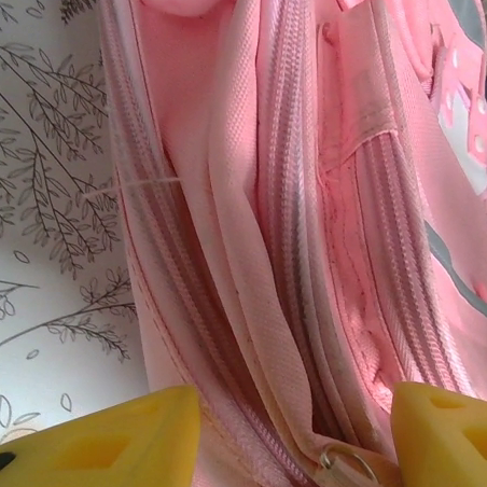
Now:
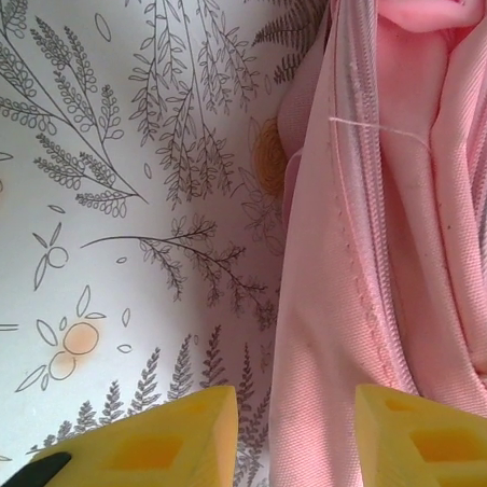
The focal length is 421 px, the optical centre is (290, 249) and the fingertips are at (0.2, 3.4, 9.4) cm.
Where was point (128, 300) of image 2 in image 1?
[61, 386]
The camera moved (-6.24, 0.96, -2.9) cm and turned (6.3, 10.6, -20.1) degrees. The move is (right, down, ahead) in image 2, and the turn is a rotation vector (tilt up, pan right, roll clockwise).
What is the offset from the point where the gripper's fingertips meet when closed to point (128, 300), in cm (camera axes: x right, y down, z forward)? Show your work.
Same point in image 1: (61, 386)
Lens distortion: small
Without the rotation = (61, 386) rotated by (-6.3, -10.6, 20.1) degrees = (-113, 343)
Disparity in x = -113 − 128 = -241 px
Pixels from centre = -113 − 290 = -403 px
Depth = (focal length × move right − pixels from centre × move ahead) ÷ disparity = (421 × (-6.24) − (-403) × (-2.9)) ÷ (-241) = (-2627.04 − 1168.7) ÷ (-241) = -3795.74 ÷ (-241) = 15.7 cm
Right of the camera = (x − centre x) × depth ÷ focal length = (128 − 290) × 15.7 ÷ 421 = -6.0 cm
Down from the camera = (y − centre y) × depth ÷ focal length = (300 − 249) × 15.7 ÷ 421 = 1.9 cm
Offset = (right, down, depth) − fingertips = (-6.0, 1.9, 15.7) − (0.2, 3.4, 9.4) = (-6.2, -1.5, 6.3) cm
Between the fingers? no
